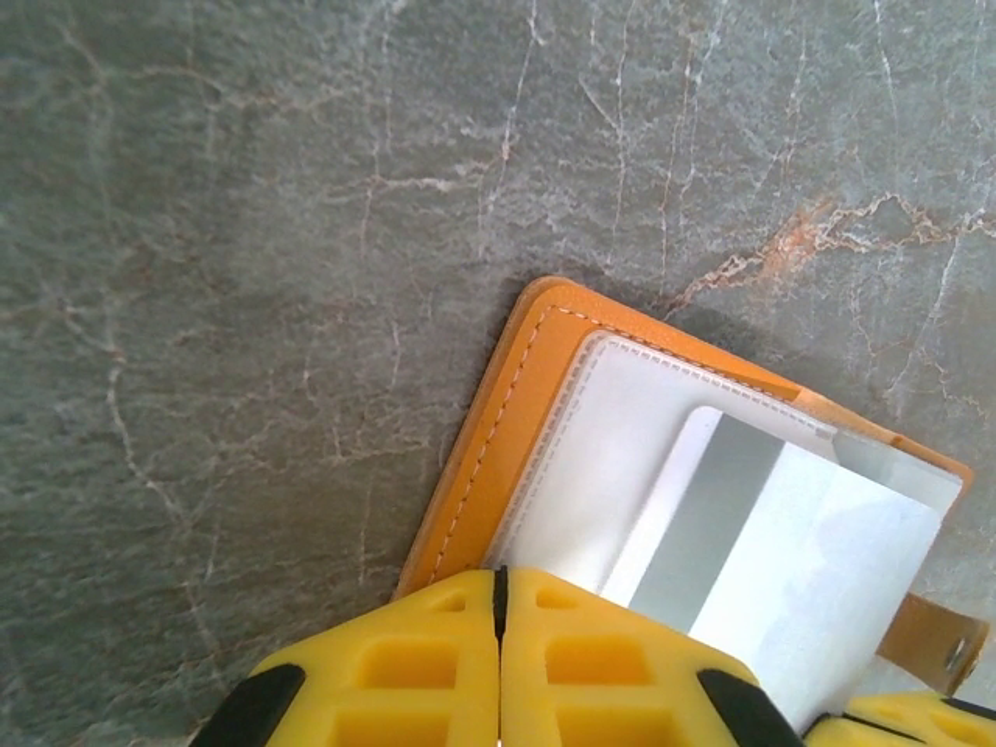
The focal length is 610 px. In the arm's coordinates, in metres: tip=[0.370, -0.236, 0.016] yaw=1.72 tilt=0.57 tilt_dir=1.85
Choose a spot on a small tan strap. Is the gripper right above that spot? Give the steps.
Small tan strap: pixel (936, 641)
Going straight down, the gripper lands at: (482, 583)
Gap right in the picture ≈ 0.103 m
Gap up in the picture ≈ -0.045 m
Picture right, in the arm's axes = (cos(yaw), sin(yaw)) = (cos(1.72), sin(1.72)) = (-0.149, 0.989)
Picture up, in the arm's axes = (-sin(yaw), cos(yaw)) = (-0.989, -0.149)
Move = gap right × picture right + gap up × picture up = 0.103 × (-0.149, 0.989) + (-0.045) × (-0.989, -0.149) = (0.029, 0.109) m
New position = tip + move = (0.370, -0.236) + (0.029, 0.109) = (0.399, -0.127) m
Length of the move = √(0.029² + 0.109²) = 0.113 m
Lined up (within 0.02 m)? 0.113 ≥ 0.02, so no
